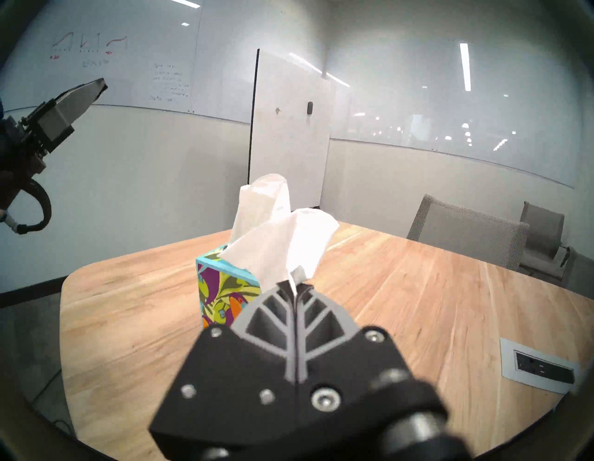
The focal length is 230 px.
<question>What's the camera depth reading for the spot at pixel 496,196? [meters] Answer in JSON.</question>
<answer>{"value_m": 1.93}</answer>
<question>At what distance from the camera does the spot at pixel 250,92 appear? [meters] Answer in JSON.</question>
<answer>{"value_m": 2.06}</answer>
<question>What is the depth value of the spot at pixel 262,60? [meters] Answer in JSON.</question>
<answer>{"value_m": 1.73}</answer>
